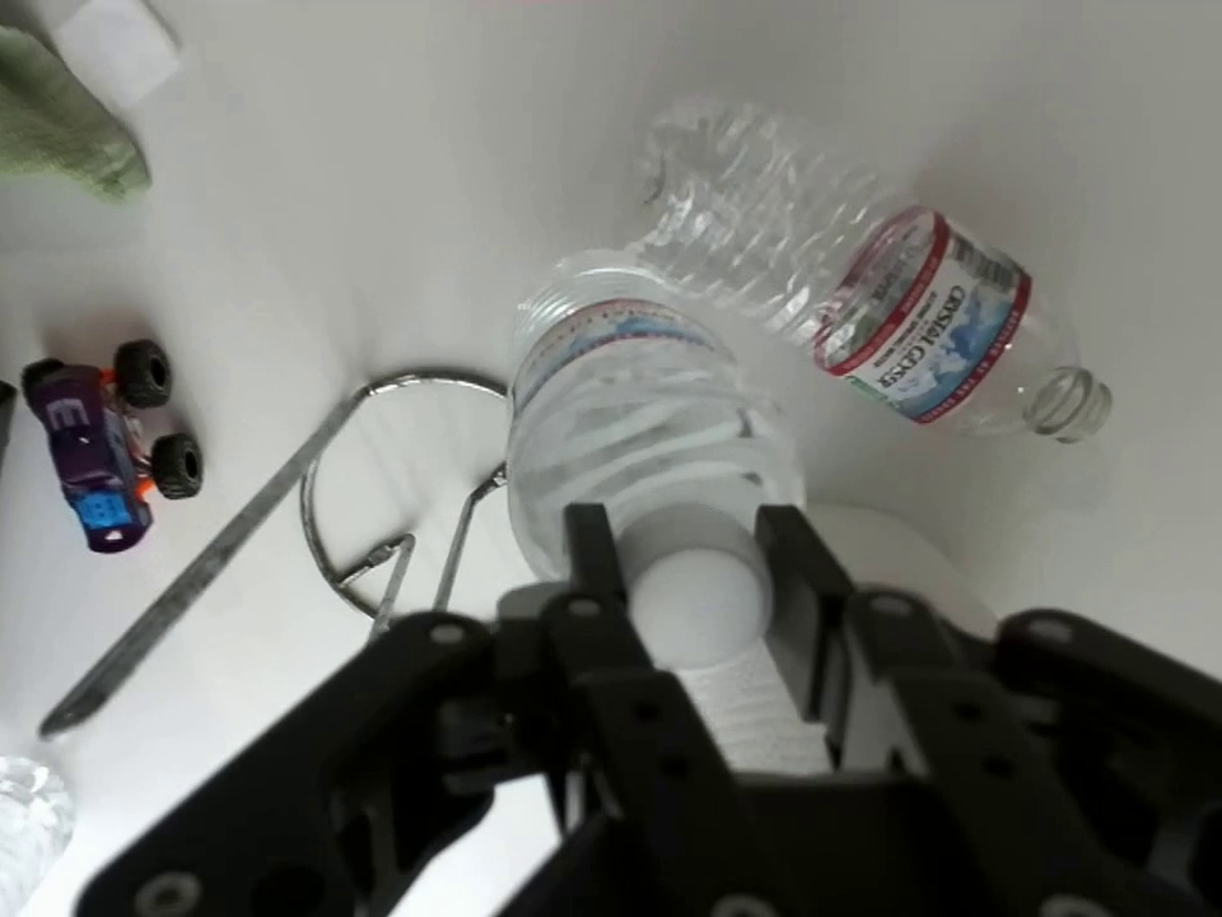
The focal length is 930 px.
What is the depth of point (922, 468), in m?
0.41
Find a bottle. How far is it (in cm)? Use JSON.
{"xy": [786, 237], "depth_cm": 33.9}
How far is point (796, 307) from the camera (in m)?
0.33
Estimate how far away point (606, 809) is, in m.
0.09
